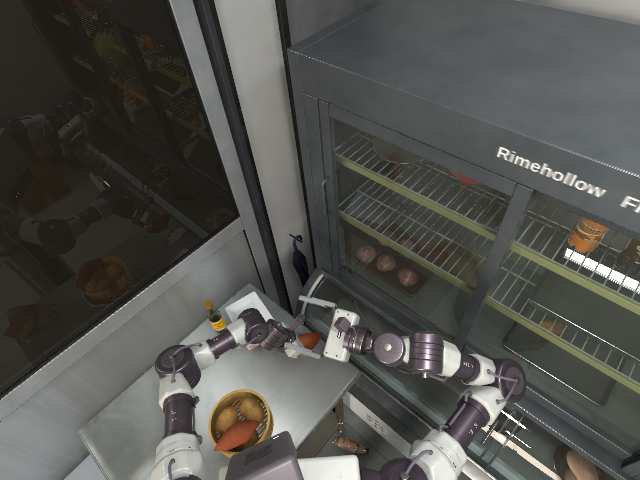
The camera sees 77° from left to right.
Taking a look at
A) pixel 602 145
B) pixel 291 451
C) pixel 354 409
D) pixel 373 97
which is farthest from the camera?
pixel 354 409

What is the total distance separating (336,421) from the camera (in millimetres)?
1939

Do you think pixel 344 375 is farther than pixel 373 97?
Yes

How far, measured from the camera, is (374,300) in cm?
159.3

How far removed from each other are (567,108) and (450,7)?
0.53 meters

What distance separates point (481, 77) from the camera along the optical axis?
0.88 m

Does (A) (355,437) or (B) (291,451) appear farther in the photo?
(A) (355,437)

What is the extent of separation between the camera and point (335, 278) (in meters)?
1.69

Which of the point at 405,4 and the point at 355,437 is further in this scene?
the point at 355,437

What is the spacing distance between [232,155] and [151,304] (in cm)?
58.2

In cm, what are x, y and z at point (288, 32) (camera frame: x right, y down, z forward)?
(-9.4, -62.0, 120.1)

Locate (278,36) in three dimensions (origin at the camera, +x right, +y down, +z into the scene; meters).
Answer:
(-0.124, -0.609, 1.203)

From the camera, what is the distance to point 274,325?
1.18 meters

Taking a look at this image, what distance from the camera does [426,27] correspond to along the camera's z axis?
105.5 centimetres

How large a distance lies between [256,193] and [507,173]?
0.90 m

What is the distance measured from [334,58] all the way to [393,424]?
141.7 centimetres

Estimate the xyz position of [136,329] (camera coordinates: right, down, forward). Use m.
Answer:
(-0.633, 0.309, 1.387)

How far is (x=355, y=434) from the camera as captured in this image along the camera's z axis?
6.710 feet

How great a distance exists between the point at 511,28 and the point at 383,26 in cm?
32.2

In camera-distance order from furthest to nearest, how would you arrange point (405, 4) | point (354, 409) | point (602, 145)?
point (354, 409)
point (405, 4)
point (602, 145)

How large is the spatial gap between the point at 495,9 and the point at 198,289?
132.0cm

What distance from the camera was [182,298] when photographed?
148.9cm

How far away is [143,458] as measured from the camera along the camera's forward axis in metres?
1.31
